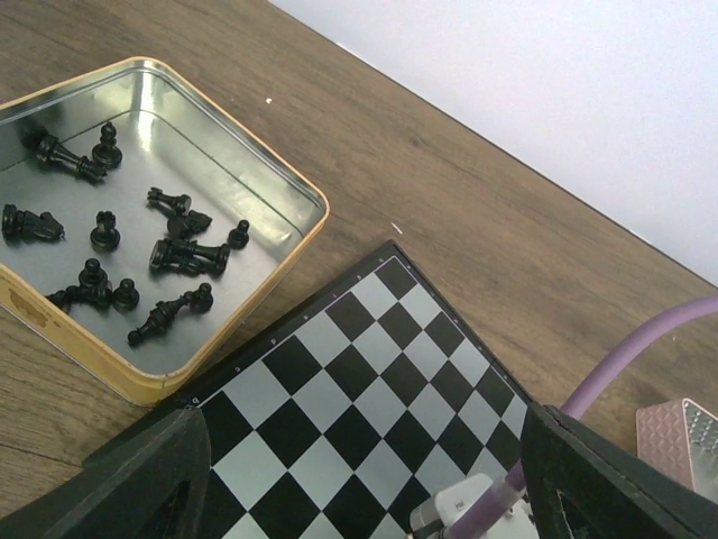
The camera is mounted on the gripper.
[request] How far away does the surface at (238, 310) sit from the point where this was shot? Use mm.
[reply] Around 257 mm.
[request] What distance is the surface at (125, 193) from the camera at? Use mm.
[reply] 317 mm from the camera.
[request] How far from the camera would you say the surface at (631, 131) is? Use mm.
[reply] 587 mm, roughly.
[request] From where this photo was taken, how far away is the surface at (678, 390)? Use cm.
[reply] About 52.5 cm.
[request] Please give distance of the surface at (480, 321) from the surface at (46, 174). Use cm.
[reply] Around 37.3 cm.
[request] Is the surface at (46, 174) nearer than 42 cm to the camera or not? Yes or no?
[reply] Yes.
